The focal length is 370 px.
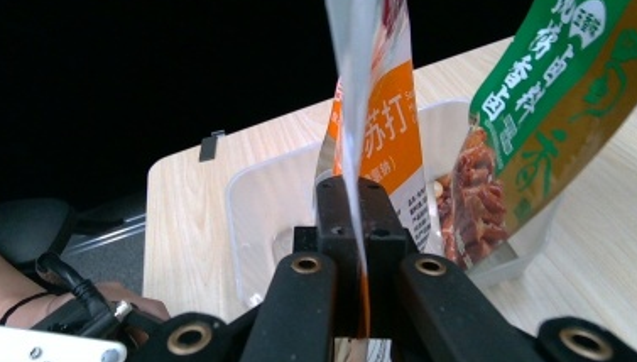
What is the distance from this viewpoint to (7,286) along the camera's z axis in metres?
0.289

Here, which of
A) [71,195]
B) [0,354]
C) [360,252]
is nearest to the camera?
[360,252]

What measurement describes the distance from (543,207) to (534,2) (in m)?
0.168

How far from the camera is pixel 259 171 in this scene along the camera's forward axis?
32.7cm

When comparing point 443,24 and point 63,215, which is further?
point 443,24

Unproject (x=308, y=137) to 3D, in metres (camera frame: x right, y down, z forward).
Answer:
(-0.014, -0.056, 0.475)

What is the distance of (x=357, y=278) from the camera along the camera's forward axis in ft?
0.259

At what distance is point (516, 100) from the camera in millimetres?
265

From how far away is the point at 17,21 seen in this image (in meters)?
0.761

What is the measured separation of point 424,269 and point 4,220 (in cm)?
48.9

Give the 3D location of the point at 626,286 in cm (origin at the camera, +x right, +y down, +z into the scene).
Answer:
(24.1, 8.3, 29.2)

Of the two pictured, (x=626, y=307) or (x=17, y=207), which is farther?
(x=17, y=207)

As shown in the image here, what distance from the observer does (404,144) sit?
5.83 inches

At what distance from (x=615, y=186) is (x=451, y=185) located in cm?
16.1

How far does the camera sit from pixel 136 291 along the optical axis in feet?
3.750

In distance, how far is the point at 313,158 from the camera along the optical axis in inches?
13.22

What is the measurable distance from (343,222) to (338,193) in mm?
17
